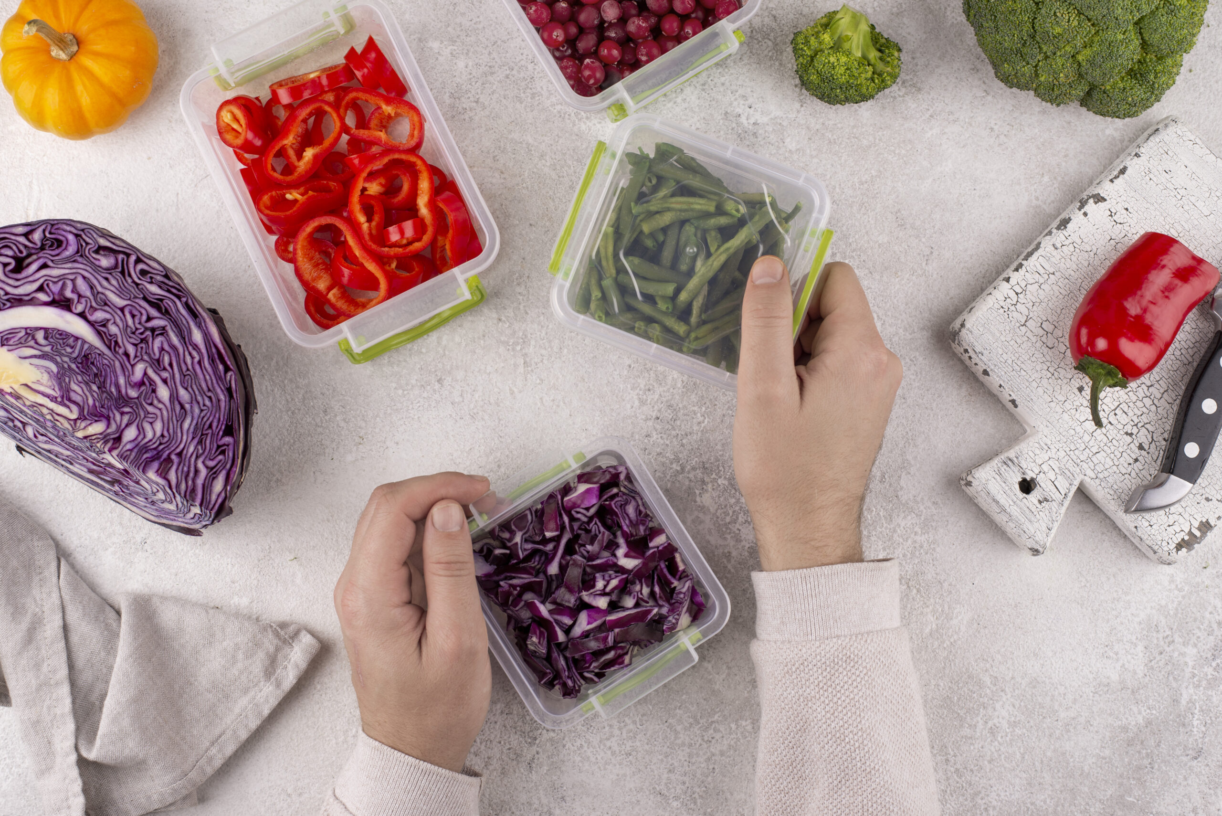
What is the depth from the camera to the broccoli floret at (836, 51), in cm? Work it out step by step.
Edges: (793, 53), (900, 53)
Physical span across the view ~ 5.5 cm
Apparent span = 900 - 793 = 107 px
Focal length ~ 1700 px
Distance = focal length * physical span / apparent span = 1700 * 5.5 / 107 = 87.4 cm
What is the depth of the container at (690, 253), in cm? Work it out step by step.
Edges: (578, 197), (811, 290)
Physical span across the view ~ 12.7 cm
Apparent span = sqrt((811 - 578)**2 + (290 - 197)**2) = 251 px
Distance = focal length * physical span / apparent span = 1700 * 12.7 / 251 = 86.0 cm
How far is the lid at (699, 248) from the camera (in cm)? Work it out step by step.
Edges: (578, 192), (812, 288)
Physical span across the view ~ 12.8 cm
Apparent span = sqrt((812 - 578)**2 + (288 - 192)**2) = 253 px
Distance = focal length * physical span / apparent span = 1700 * 12.8 / 253 = 86.0 cm
